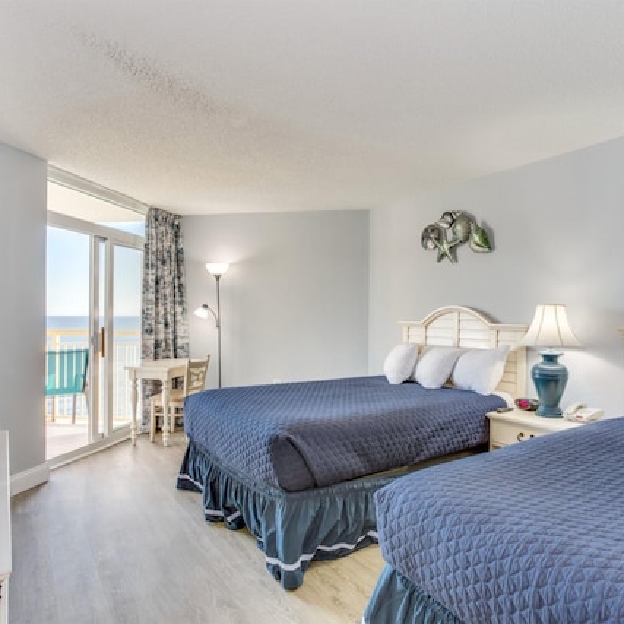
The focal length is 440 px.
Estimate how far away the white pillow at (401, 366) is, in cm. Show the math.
Edge pixels: (401, 343), (400, 384)
Physical size ≈ 33.9 cm
Size in pixels = sqrt((401 - 400)^2 + (384 - 343)^2) = 41 px
Distance from the camera = focal length * physical size / size in pixels = 440 * 33.9 / 41 = 363.8 cm
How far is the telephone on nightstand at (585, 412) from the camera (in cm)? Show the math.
Edge pixels: (564, 409), (601, 417)
Physical size ≈ 24.1 cm
Size in pixels = sqrt((601 - 564)^2 + (417 - 409)^2) = 38 px
Distance from the camera = focal length * physical size / size in pixels = 440 * 24.1 / 38 = 279.1 cm
